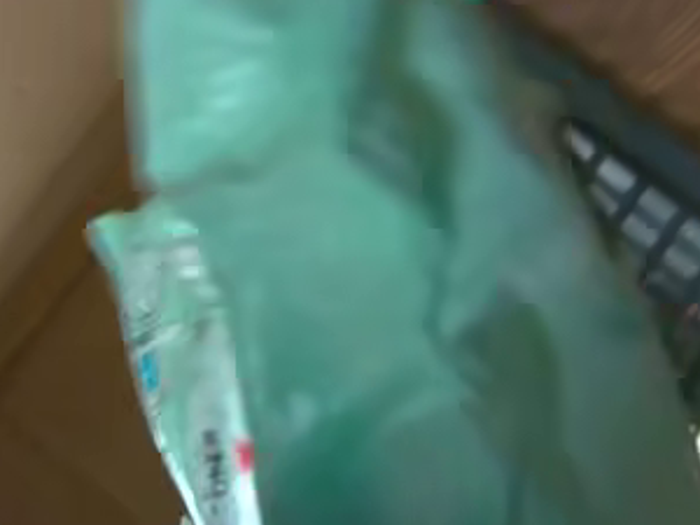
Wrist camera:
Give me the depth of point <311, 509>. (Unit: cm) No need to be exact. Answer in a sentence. In this image, the depth of point <311, 509> is roughly 8 cm.
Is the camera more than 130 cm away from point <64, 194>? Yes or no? no
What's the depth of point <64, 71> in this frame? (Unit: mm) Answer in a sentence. The depth of point <64, 71> is 845 mm.
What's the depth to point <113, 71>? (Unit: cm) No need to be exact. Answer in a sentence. The distance between the lens and point <113, 71> is 94 cm.
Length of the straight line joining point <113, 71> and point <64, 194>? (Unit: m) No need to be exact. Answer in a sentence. A string stretched from point <113, 71> to point <64, 194> would measure 0.19 m.
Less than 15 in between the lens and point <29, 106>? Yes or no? no
